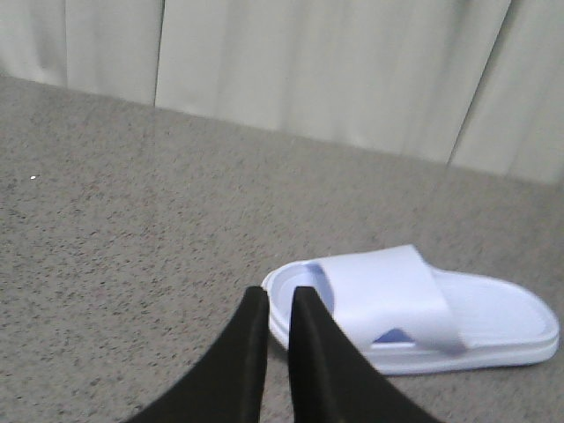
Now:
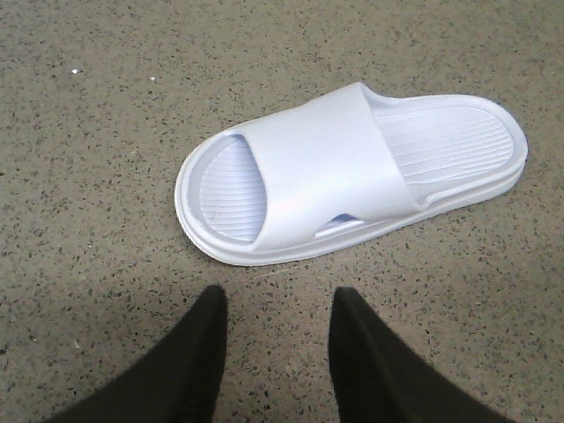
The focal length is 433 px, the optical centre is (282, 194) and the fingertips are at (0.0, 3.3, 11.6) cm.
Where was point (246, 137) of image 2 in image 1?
[320, 262]
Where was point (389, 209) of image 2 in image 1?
[438, 337]
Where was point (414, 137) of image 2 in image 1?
[456, 302]
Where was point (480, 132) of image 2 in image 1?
[515, 310]
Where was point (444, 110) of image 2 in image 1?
[482, 289]
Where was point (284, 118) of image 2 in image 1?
[351, 256]
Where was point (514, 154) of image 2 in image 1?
[547, 328]
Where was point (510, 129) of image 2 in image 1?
[540, 312]
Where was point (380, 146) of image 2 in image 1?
[430, 283]
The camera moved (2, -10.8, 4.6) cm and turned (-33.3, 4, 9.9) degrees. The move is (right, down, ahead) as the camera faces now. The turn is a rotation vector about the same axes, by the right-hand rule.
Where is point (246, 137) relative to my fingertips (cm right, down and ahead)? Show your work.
In image 1: (320, 262)
Lens distortion: small
With the camera's turn undone = (320, 262) rotated by (33.3, -4, -9.9) degrees = (279, -6)
Disparity in y = -6 - 137 = -143 px
Pixels from centre = -6 - 194 = -200 px
Depth = (focal length * move down - pixels from centre * move ahead) / disparity = (433 * (-10.8) - (-200) * 4.6) / (-143) = (-4676.4 - (-920)) / (-143) = -3756.4 / (-143) = 26.3 cm
Right of the camera = (x - centre x) * depth / focal length = (246 - 282) * 26.3 / 433 = -2.2 cm
Down from the camera = (y - centre y) * depth / focal length = (137 - 194) * 26.3 / 433 = -3.5 cm
From the fingertips = (right, down, depth) - fingertips = (-2.2, -3.5, 26.3) - (0.0, 3.3, 11.6) = (-2.2, -6.8, 14.7) cm
Between the fingers? no
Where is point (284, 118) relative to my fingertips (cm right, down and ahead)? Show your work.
In image 1: (351, 256)
Lens distortion: small
With the camera's turn undone = (351, 256) rotated by (33.3, -4, -9.9) degrees = (312, -19)
Disparity in y = -19 - 118 = -137 px
Pixels from centre = -19 - 194 = -213 px
Depth = (focal length * move down - pixels from centre * move ahead) / disparity = (433 * (-10.8) - (-213) * 4.6) / (-137) = (-4676.4 - (-979.8)) / (-137) = -3696.6 / (-137) = 27.0 cm
Right of the camera = (x - centre x) * depth / focal length = (284 - 282) * 27.0 / 433 = 0.1 cm
Down from the camera = (y - centre y) * depth / focal length = (118 - 194) * 27.0 / 433 = -4.7 cm
From the fingertips = (right, down, depth) - fingertips = (0.1, -4.7, 27.0) - (0.0, 3.3, 11.6) = (0.1, -8.0, 15.4) cm
Between the fingers? no
